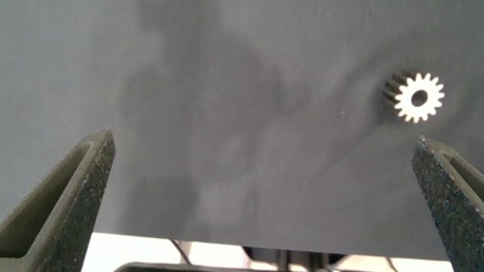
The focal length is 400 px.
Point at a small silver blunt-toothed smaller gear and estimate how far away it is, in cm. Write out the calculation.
Pixel: (414, 95)
Edge pixels: (395, 74), (434, 113)
Apparent size = sqrt((434 - 395)^2 + (113 - 74)^2) = 55 px
Actual size: about 4.7 cm
Distance from the camera = focal length * actual size / apparent size = 400 * 4.7 / 55 = 34.2 cm
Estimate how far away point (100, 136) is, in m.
0.119
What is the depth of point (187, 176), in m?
0.367
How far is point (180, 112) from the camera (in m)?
0.342
